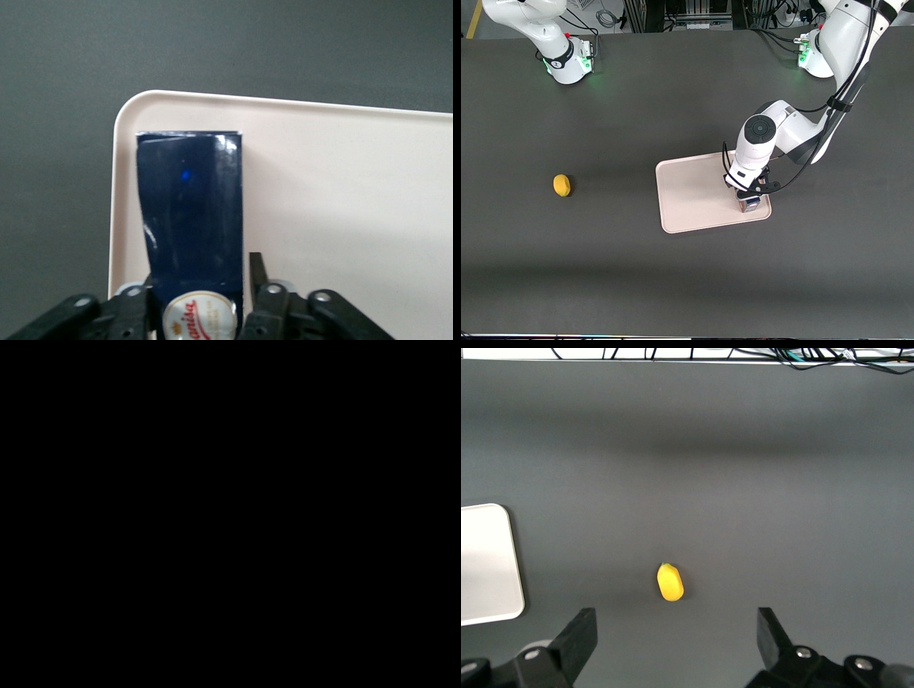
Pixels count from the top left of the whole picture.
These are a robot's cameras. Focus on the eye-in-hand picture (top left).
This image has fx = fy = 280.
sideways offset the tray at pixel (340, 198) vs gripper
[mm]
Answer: 107 millimeters right
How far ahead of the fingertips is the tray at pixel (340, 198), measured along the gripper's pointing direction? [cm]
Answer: 7.1 centimeters
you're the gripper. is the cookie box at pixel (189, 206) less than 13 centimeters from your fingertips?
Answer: yes
